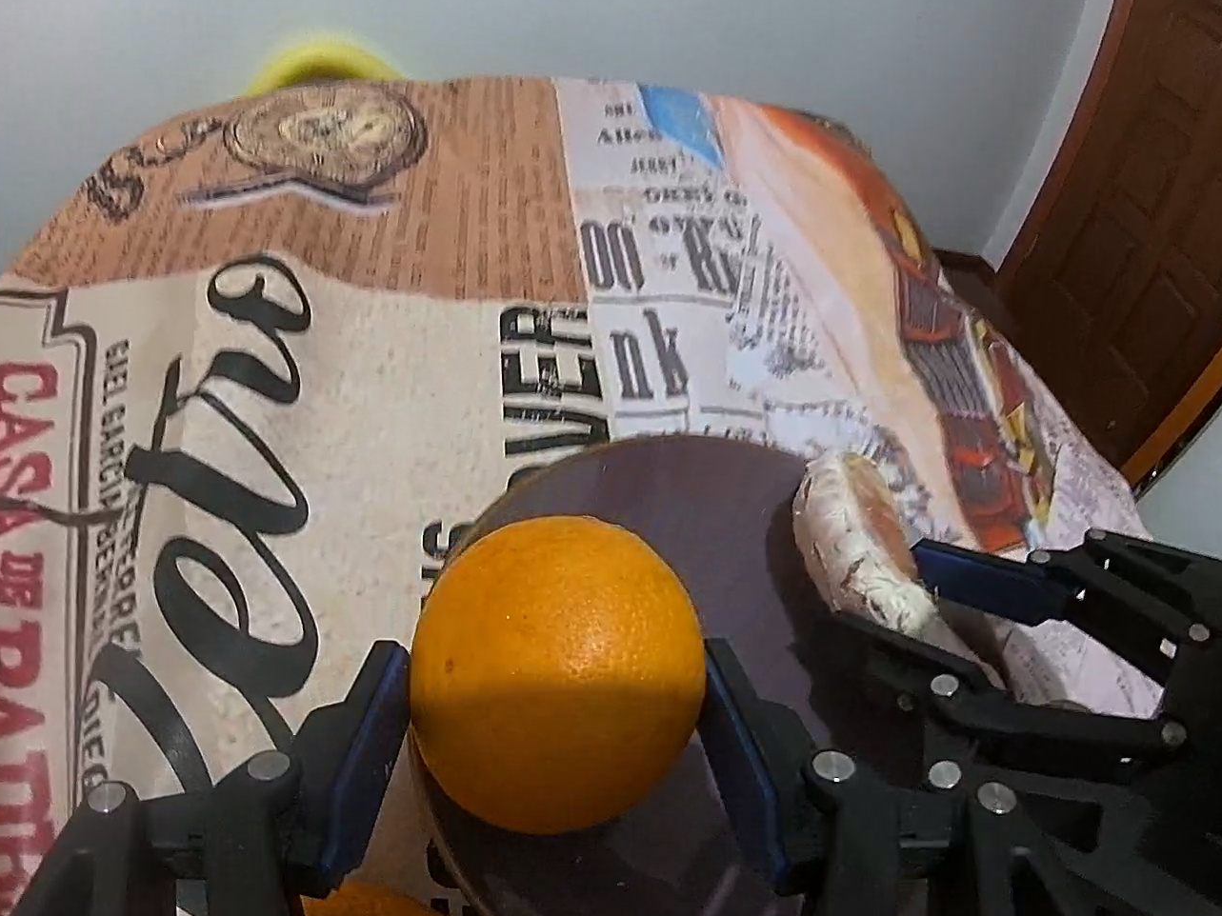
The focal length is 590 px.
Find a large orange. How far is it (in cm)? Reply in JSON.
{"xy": [560, 654], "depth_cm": 9.3}
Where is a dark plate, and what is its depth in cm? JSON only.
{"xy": [645, 912], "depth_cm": 11.0}
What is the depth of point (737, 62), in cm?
94.3
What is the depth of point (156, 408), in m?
0.188
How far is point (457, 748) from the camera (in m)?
0.095
